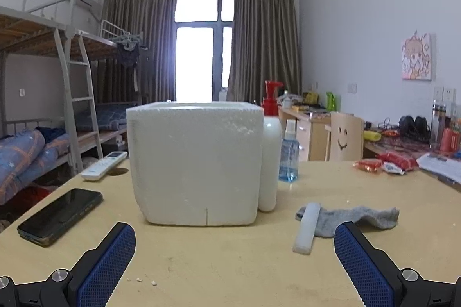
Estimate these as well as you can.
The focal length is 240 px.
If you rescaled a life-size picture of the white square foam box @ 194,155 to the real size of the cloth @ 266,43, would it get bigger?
Yes.
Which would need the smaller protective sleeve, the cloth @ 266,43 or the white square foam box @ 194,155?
The white square foam box.
